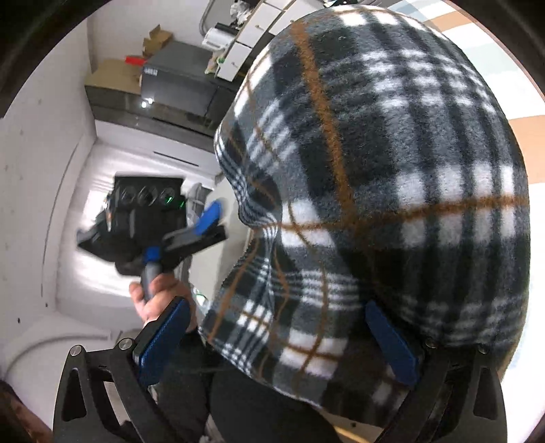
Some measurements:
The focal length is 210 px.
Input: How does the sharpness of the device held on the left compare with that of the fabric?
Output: The device on the left is blurred, while the fabric looks fairly sharp.
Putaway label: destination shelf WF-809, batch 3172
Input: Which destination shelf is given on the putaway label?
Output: The destination shelf is WF-809.
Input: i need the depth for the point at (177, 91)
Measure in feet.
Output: 5 feet
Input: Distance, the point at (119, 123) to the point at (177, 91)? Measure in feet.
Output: 4 feet
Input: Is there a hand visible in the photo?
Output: Yes, on the left.
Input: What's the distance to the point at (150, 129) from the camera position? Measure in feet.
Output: 7 feet
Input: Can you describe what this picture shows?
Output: A fisheye view of a room shows plaid cloth draped over a surface in front of gripper jaws, with a hand holding another dark device on the left.
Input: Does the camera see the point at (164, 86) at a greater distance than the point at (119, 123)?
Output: No
